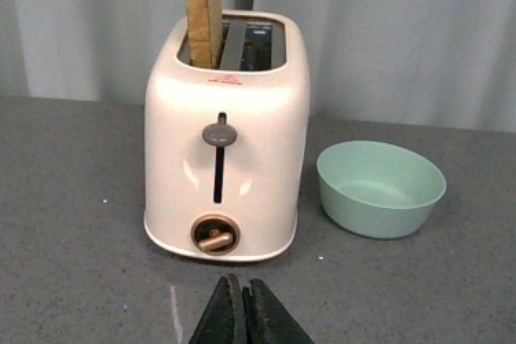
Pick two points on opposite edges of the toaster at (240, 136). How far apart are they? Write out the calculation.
Actual size ≈ 12.1 cm
Edges: (145, 136), (304, 136)
Apparent size = 304 - 145 = 159 px
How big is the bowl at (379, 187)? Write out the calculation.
Actual size ≈ 11.2 cm
Edges: (320, 182), (441, 198)
Apparent size = sqrt((441 - 320)^2 + (198 - 182)^2) = 122 px
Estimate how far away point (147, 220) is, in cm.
47.4
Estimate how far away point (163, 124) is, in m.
0.407
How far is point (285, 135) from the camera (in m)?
0.400
